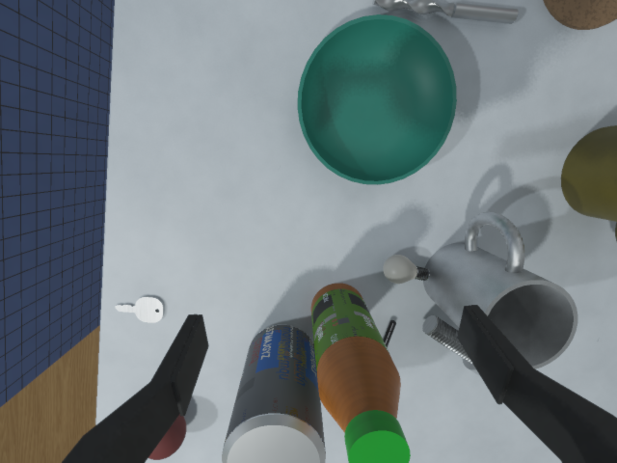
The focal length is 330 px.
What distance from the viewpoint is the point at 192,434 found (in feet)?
1.113

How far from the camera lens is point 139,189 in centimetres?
28.6

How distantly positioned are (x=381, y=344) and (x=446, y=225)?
5.61 inches

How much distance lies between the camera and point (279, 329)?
0.303 m

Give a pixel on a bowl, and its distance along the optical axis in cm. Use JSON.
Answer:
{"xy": [377, 99], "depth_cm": 27.3}

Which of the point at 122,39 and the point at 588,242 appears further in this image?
the point at 588,242

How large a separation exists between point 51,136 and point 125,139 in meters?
0.460

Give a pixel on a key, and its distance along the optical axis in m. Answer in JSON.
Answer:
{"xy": [145, 309], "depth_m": 0.306}

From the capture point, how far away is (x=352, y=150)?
0.280m

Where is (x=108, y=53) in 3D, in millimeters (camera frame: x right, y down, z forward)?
(-443, -394, 725)

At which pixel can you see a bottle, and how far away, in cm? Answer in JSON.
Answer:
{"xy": [357, 376], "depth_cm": 18.5}

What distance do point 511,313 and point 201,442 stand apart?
0.326 metres

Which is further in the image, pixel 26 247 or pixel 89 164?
pixel 89 164

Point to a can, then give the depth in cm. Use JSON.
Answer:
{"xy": [277, 402], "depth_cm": 21.1}

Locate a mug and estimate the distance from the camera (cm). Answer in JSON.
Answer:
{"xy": [489, 279], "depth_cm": 22.7}

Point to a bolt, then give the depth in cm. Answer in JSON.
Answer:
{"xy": [447, 339], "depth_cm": 29.8}

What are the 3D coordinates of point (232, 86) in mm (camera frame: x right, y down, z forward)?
(-63, -120, 271)

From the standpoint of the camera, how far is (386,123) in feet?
0.911

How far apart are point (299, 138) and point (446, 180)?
0.137 m

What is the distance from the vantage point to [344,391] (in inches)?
7.19

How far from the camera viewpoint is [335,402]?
0.604 ft

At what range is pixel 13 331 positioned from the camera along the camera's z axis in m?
0.582
